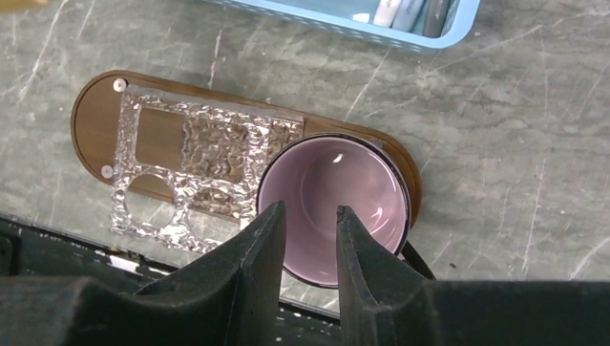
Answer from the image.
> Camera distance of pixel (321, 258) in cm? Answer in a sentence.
Pixel (321, 258) sits about 26.6cm away.
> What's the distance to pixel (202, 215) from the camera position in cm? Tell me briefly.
26.3cm.
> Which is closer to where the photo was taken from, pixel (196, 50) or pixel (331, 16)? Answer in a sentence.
Pixel (331, 16) is closest.
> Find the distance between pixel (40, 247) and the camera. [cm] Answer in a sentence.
I'd say 42.7cm.
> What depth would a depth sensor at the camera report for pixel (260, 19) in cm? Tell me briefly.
Around 35.1cm.
